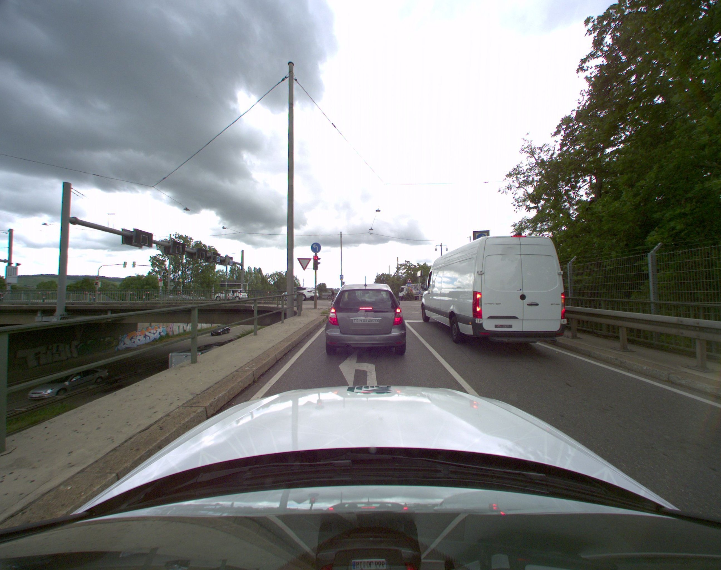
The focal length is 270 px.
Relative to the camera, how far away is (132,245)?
22.5 meters

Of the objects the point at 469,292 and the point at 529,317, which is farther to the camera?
the point at 469,292

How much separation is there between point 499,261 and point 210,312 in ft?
61.6

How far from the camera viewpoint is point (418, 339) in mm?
7465

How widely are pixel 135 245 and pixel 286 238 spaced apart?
19.3 meters

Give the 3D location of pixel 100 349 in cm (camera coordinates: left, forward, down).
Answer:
(3381, 3441, 832)

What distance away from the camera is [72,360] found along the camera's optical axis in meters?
31.0

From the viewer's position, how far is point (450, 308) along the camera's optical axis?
754 centimetres

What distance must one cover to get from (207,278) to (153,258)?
529 inches

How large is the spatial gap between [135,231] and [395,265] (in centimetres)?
6130

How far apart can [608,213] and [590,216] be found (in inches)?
35.7

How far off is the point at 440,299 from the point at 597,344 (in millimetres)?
3886

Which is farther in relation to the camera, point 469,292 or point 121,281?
point 121,281

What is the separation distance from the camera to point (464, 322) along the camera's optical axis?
6378 mm

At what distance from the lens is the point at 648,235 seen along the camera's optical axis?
8.14m

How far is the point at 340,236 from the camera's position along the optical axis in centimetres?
4718

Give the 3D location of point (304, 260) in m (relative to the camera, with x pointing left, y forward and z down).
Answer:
(3.54, 15.73, -1.35)

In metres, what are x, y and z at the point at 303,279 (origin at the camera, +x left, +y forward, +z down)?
(9.53, 41.70, -0.54)

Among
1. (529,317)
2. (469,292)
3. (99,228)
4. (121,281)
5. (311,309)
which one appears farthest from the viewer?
(121,281)

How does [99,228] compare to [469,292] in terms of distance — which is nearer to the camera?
[469,292]

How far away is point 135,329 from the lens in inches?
1566

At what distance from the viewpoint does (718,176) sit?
501 centimetres

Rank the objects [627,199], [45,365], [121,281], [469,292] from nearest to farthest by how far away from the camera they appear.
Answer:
[469,292], [627,199], [45,365], [121,281]
